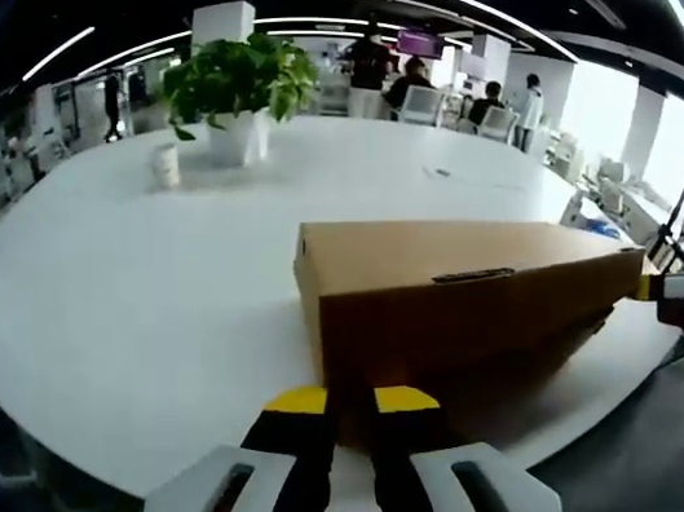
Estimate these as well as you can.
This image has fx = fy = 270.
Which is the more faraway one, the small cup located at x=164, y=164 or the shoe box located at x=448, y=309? the small cup
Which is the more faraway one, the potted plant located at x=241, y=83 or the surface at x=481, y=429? the potted plant located at x=241, y=83
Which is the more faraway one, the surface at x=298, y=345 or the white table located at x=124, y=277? the white table located at x=124, y=277
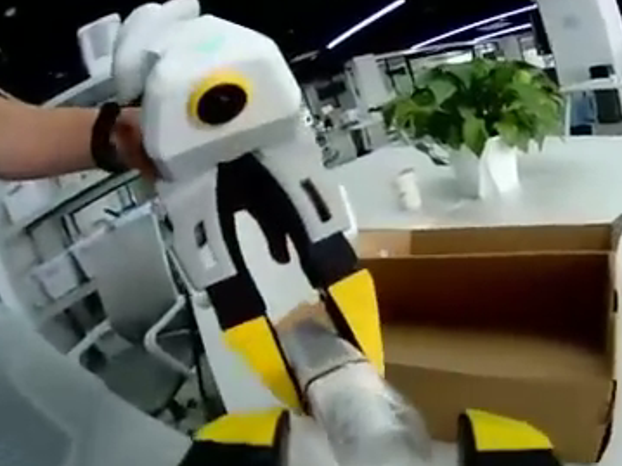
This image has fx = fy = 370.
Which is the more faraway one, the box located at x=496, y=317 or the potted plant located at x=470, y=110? the potted plant
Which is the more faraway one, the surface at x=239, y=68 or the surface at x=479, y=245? the surface at x=479, y=245
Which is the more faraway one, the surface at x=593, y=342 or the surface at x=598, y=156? the surface at x=598, y=156
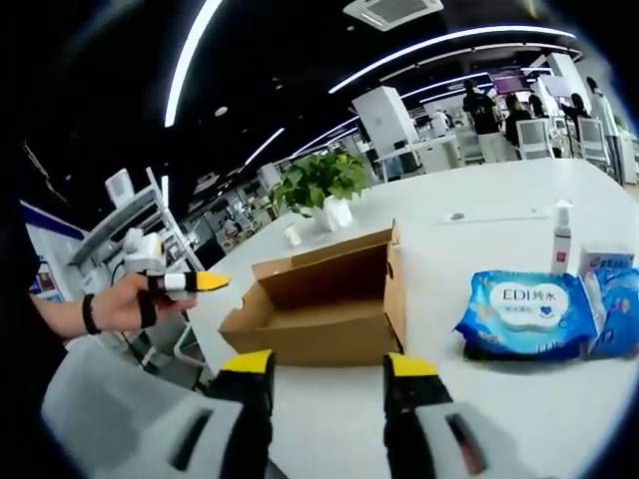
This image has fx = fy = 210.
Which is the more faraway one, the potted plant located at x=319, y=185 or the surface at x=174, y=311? the potted plant located at x=319, y=185
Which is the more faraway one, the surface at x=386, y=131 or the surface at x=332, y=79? the surface at x=386, y=131
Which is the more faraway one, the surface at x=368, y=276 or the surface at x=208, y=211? the surface at x=208, y=211
